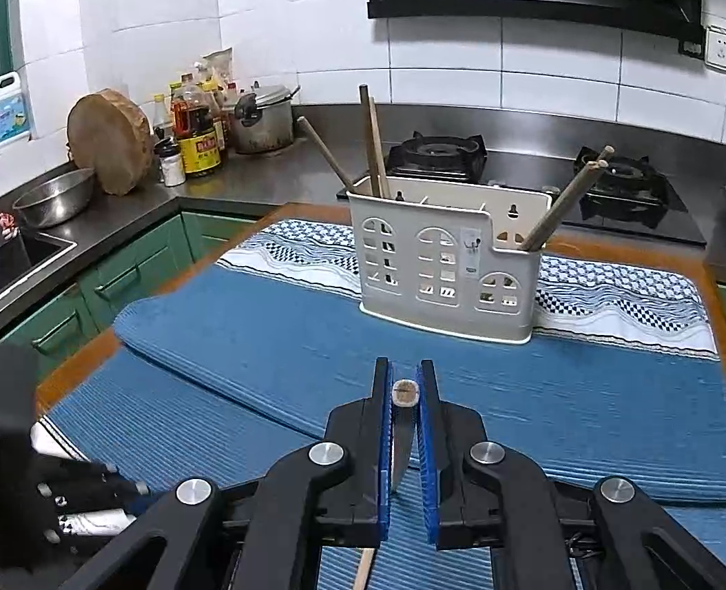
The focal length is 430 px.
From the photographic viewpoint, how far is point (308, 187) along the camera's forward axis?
0.941 m

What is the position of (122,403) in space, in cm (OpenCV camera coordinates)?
(-25.9, 11.9, 39.4)

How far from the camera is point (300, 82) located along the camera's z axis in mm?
1255

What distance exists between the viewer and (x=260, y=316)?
1.631 ft

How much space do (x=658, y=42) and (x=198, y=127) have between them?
1267mm

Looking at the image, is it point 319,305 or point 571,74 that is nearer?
point 319,305

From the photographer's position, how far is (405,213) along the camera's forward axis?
1.258 feet

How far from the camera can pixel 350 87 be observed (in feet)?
3.932

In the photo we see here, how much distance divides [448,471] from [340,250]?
54.7 cm

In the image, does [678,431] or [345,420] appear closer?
[345,420]

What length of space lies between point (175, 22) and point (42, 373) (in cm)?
110.6

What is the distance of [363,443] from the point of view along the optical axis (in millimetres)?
86

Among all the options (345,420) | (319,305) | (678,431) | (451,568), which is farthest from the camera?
(319,305)

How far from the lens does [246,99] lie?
1.068m

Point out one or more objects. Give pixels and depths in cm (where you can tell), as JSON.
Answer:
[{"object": "wooden-handled utensil", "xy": [405, 391]}, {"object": "holder", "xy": [443, 266], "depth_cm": 39.8}]

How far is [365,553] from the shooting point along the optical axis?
0.253 meters

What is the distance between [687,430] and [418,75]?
111.9cm

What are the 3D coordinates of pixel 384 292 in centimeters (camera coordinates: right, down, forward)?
(2.2, -0.3, 45.5)
